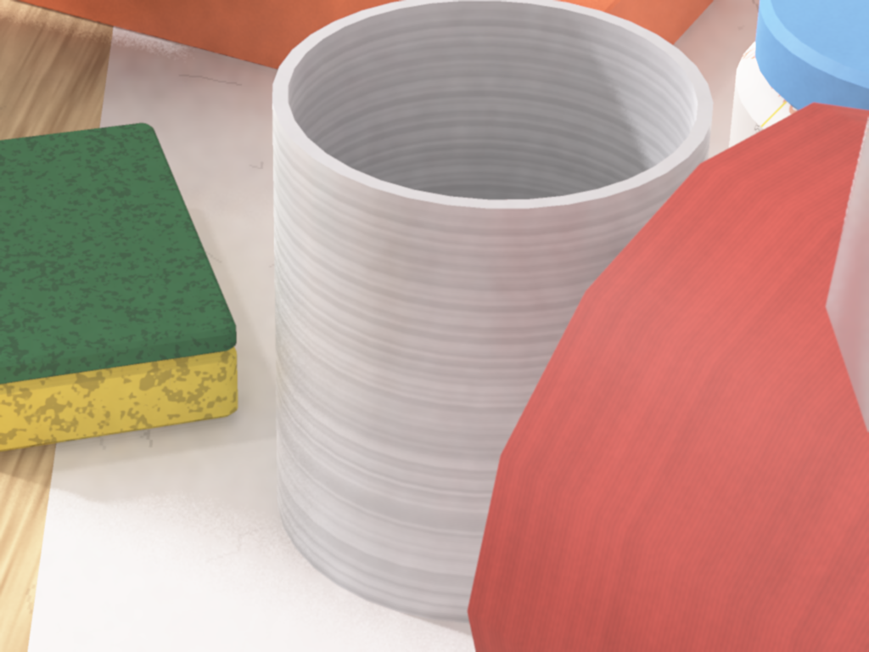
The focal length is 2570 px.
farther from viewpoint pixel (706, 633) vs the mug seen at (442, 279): the mug seen at (442, 279)
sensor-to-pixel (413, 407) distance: 49.0 centimetres
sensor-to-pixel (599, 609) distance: 32.4 centimetres
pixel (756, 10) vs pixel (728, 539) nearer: pixel (728, 539)
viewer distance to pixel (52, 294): 56.8 centimetres
